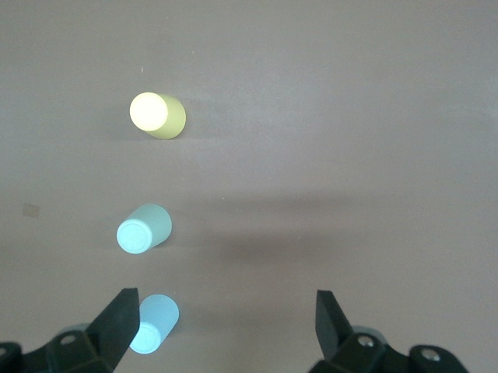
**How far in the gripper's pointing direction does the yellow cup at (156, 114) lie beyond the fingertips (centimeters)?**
29.8 centimeters

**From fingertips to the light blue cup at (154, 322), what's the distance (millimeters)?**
404 millimeters

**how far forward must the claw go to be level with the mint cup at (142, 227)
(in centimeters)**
30.2 centimeters

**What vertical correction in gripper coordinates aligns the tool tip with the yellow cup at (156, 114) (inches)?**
5.3 inches up

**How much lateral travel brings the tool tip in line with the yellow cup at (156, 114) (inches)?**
4.9 inches left

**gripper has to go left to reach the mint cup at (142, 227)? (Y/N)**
Y

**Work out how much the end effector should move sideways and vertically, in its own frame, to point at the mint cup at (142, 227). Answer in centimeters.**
15.5 centimeters left, 3.7 centimeters down

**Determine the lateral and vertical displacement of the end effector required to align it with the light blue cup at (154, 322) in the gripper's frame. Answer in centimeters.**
14.8 centimeters left, 20.3 centimeters down

